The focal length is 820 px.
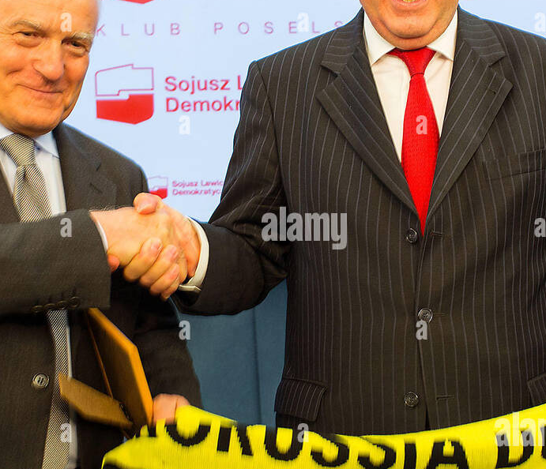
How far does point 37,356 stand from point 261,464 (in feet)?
1.47

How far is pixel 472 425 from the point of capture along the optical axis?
147cm

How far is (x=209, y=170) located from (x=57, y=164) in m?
0.73

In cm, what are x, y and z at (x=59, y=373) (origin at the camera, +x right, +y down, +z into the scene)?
(-37, 24, 142)

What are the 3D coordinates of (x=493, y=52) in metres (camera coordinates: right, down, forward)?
(0.44, -0.36, 1.63)

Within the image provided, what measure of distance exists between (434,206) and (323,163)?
0.24 meters

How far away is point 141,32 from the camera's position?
7.38 feet

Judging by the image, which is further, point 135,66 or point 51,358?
point 135,66

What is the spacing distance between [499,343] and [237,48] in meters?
1.15

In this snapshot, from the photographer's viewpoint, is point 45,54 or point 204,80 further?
point 204,80

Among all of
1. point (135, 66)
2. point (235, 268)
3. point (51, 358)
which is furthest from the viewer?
point (135, 66)

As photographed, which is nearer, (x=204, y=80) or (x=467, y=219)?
(x=467, y=219)

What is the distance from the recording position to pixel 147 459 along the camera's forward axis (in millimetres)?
1474

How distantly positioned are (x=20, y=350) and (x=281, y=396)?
0.52 metres

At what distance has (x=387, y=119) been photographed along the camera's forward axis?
5.31 feet

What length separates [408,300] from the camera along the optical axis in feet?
4.97

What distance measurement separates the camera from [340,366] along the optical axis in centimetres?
155

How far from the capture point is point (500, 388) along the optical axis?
151 cm

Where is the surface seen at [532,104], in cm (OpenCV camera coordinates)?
(51, -25, 160)

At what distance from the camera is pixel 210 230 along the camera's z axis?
167 centimetres

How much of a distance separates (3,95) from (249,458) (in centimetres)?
79

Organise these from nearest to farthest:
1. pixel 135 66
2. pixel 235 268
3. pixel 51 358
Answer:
pixel 51 358 < pixel 235 268 < pixel 135 66

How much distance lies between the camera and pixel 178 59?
225 cm
